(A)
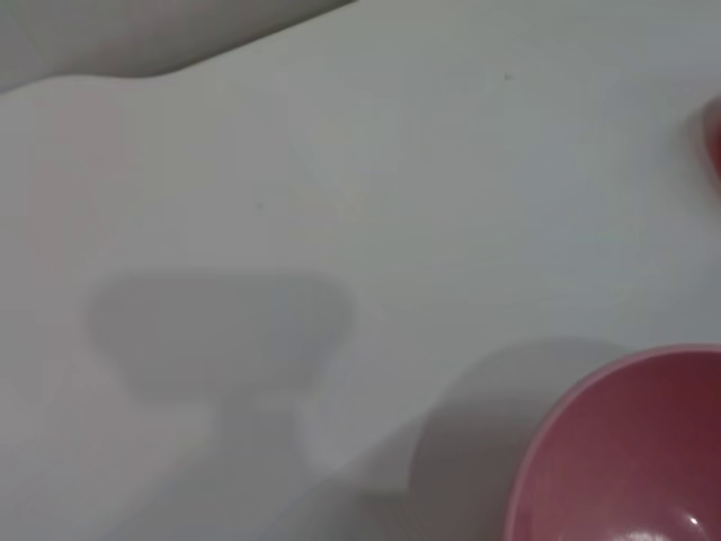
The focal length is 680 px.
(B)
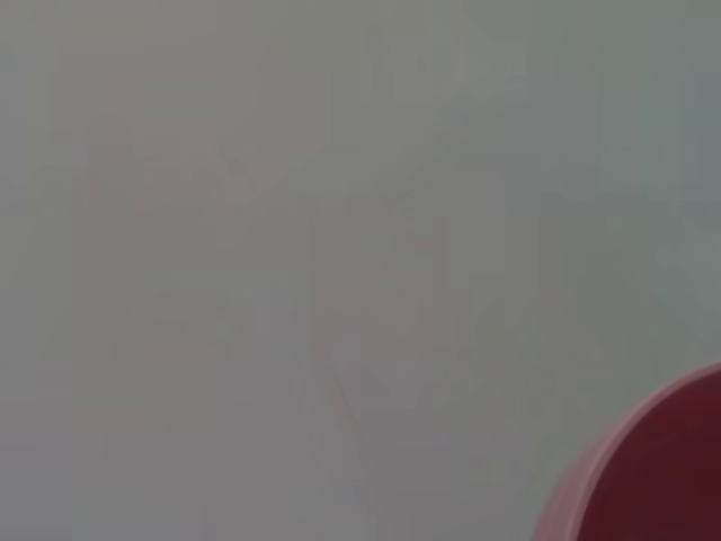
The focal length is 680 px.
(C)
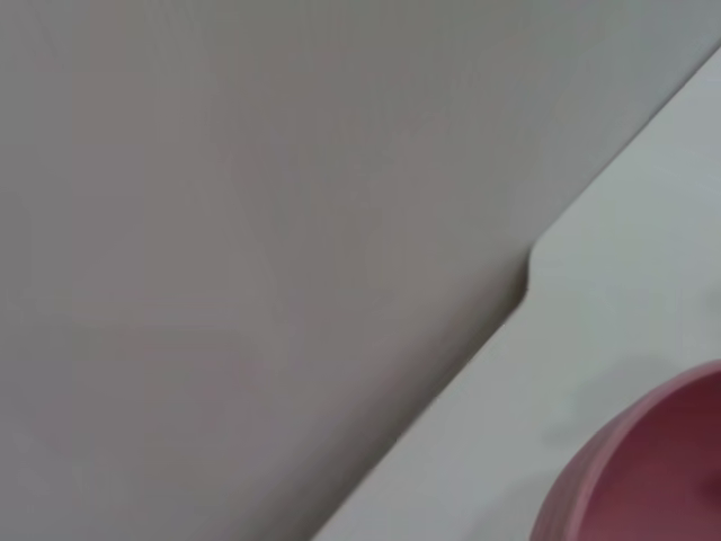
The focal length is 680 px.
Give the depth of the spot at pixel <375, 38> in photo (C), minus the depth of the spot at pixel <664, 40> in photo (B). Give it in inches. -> -7.8 inches
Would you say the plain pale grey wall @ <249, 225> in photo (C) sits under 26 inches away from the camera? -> yes
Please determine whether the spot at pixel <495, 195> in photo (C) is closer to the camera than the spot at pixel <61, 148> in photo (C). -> no
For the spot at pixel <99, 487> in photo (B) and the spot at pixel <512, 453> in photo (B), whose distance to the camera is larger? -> the spot at pixel <512, 453> in photo (B)
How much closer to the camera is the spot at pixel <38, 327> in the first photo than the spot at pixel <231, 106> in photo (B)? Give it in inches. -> 4.0 inches
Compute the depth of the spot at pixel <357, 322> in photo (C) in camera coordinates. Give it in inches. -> approximately 14.3 inches
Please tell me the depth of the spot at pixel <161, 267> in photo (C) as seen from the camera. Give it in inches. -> approximately 10.3 inches
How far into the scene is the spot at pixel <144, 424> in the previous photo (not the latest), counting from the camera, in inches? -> approximately 12.3 inches
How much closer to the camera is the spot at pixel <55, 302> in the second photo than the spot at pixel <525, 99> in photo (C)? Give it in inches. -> 3.1 inches
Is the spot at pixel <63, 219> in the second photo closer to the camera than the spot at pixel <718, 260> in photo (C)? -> yes
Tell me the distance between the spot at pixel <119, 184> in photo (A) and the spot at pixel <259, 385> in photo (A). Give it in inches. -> approximately 4.4 inches
